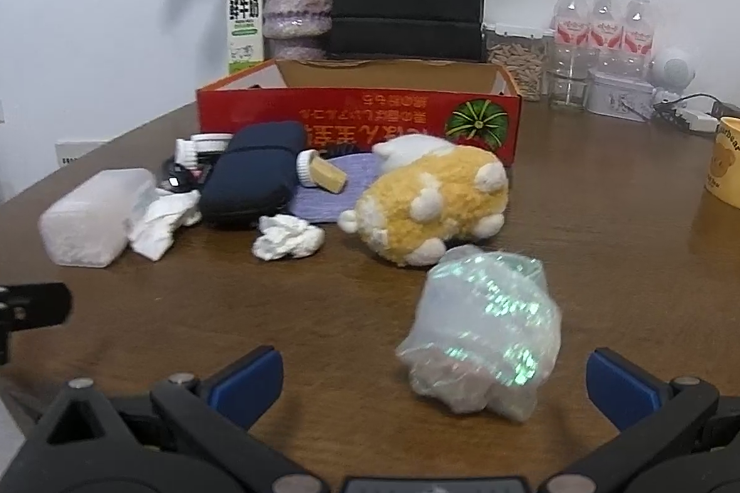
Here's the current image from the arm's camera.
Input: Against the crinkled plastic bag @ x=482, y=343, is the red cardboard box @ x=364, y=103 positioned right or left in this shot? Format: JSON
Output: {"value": "left"}
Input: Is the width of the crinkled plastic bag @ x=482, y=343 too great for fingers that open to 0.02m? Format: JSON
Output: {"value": true}
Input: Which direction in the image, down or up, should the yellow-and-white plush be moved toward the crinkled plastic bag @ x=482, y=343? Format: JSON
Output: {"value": "down"}
